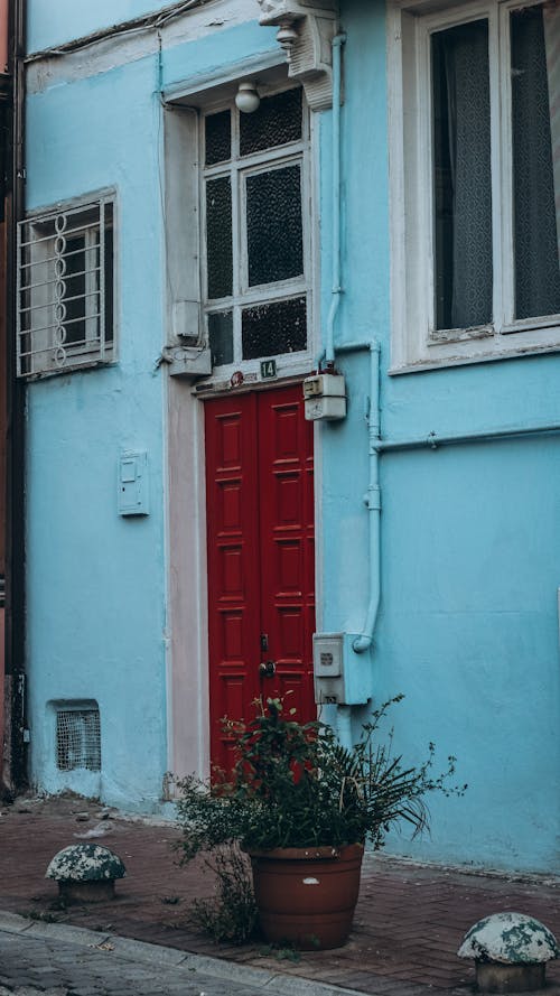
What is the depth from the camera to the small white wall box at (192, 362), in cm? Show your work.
Edges: (169, 365), (211, 365)
Physical span across the view ≈ 30.4 cm
Apparent span = 211 - 169 = 42 px
Focal length ≈ 1670 px
Distance from the camera = focal length · physical span / apparent span = 1670 · 30.4 / 42 = 1208.8 cm
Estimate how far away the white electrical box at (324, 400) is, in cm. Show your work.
Edges: (325, 372), (324, 422)
Physical span across the view ≈ 31.1 cm
Apparent span = √((325 - 324)² + (422 - 372)²) = 50 px
Distance from the camera = focal length · physical span / apparent span = 1670 · 31.1 / 50 = 1038.7 cm
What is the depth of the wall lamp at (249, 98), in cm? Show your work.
Edges: (247, 82), (247, 114)
Physical span across the view ≈ 22.2 cm
Apparent span = 114 - 82 = 32 px
Distance from the camera = focal length · physical span / apparent span = 1670 · 22.2 / 32 = 1158.6 cm
